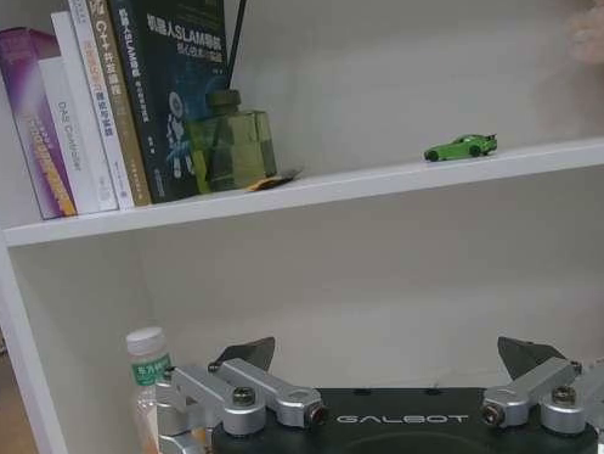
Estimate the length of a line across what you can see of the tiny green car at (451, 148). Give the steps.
Physical span ≈ 7.9 cm
Endpoints: (425, 152), (496, 142)
Span in pixels = √((496 − 425)² + (152 − 142)²) = 72 px
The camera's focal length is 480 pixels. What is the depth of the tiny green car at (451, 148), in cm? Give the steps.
Depth = focal length × physical span ÷ span in pixels = 480 × 7.9 ÷ 72 = 52.7 cm
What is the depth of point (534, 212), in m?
0.697
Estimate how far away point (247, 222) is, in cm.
71.8
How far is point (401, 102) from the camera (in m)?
0.675
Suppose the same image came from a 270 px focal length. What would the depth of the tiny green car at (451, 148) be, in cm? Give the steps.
Depth = focal length × physical span ÷ span in pixels = 270 × 7.9 ÷ 72 = 29.6 cm
